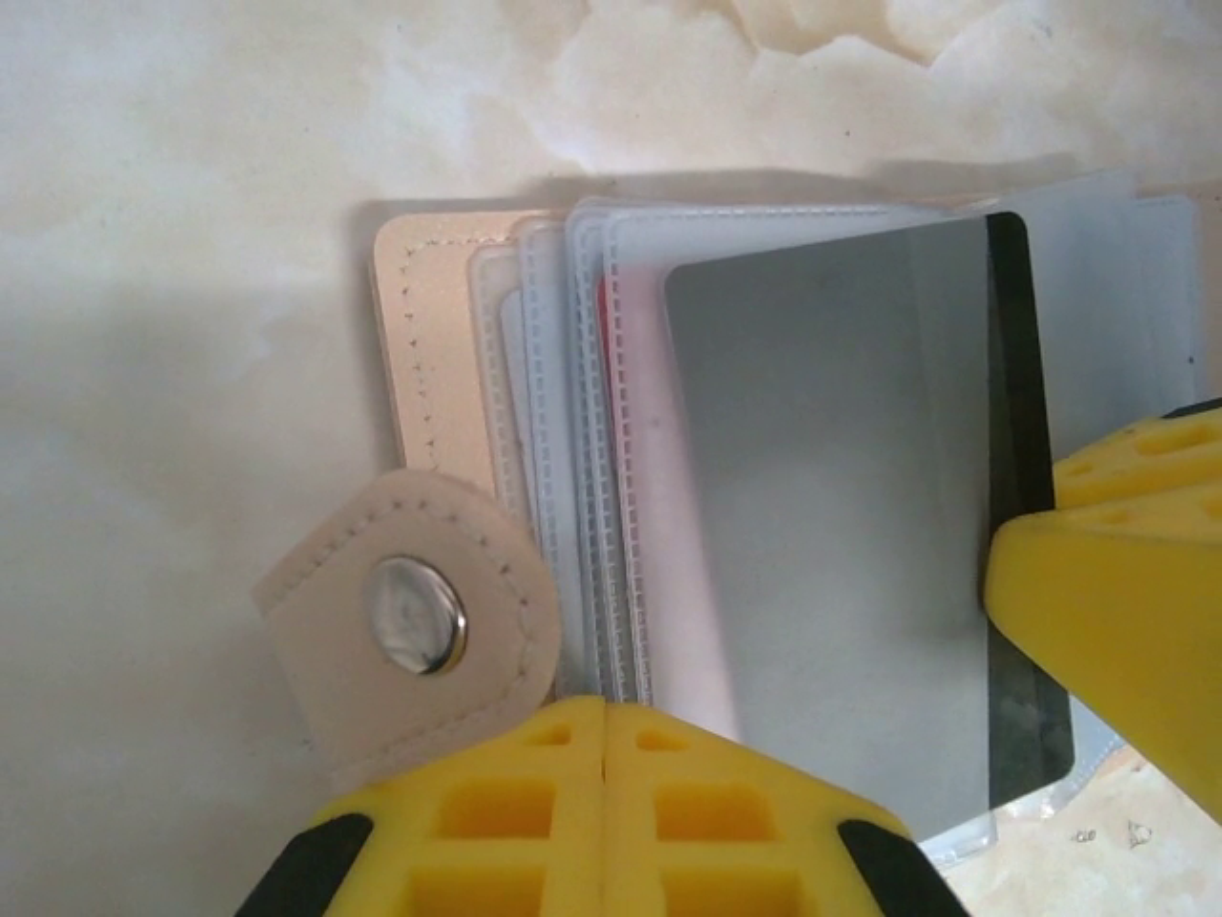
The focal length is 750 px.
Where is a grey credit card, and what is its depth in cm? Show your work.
Location: (837, 362)
Edge pixels: (840, 239), (931, 836)
Span in the image = √((931 − 840)² + (836 − 239)²) = 604 px
Physical span ≈ 8.5 cm
Distance = focal length × physical span / span in the image = 750 × 8.5 / 604 = 10.6 cm
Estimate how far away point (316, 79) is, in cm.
8.7
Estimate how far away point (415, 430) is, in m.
0.09
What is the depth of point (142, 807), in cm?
8.0
